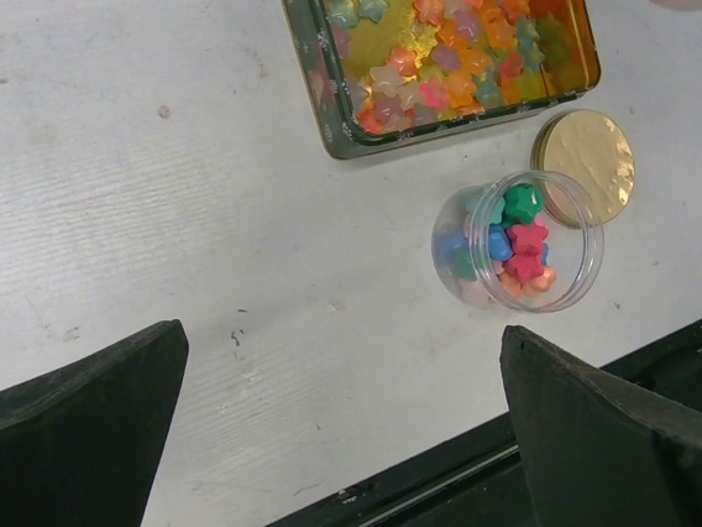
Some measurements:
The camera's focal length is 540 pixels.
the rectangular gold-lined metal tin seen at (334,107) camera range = 287 mm.
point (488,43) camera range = 349 mm.
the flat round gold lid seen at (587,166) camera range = 375 mm.
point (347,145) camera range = 298 mm.
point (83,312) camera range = 277 mm.
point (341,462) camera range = 320 mm.
